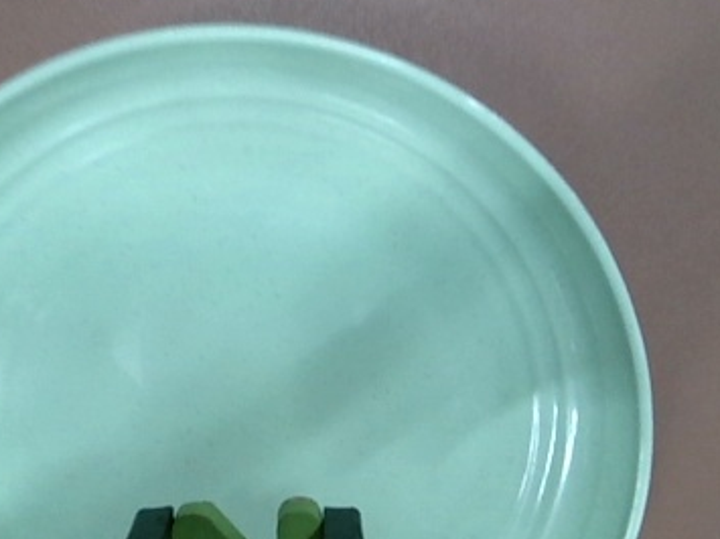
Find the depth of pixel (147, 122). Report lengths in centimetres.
18.5 cm
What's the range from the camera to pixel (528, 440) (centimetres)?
20.8 cm
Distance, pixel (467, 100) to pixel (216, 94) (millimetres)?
58 mm
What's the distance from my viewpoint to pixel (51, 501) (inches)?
7.9 in
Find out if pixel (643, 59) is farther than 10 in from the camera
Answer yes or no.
no
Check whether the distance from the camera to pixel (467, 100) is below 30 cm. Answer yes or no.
yes
